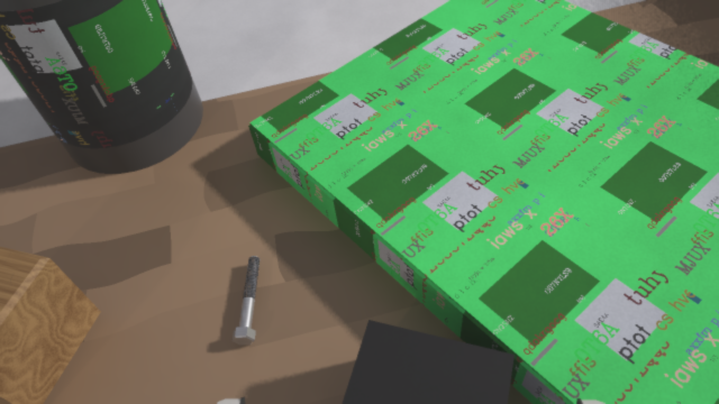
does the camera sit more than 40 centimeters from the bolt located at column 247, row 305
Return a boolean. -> False
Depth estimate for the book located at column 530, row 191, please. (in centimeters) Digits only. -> 18.1
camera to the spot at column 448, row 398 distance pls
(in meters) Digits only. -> 0.135
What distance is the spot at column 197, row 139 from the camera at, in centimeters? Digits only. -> 23.5
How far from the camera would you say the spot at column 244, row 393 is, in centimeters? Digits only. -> 16.5
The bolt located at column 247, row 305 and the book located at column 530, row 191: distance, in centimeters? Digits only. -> 9.8
